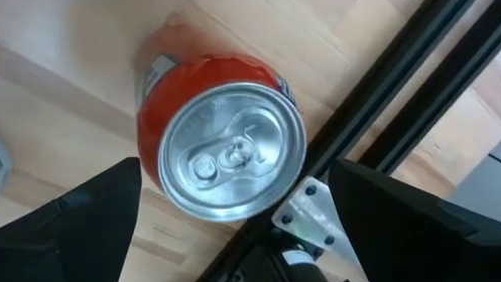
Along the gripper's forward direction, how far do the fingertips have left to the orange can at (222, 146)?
6 millimeters
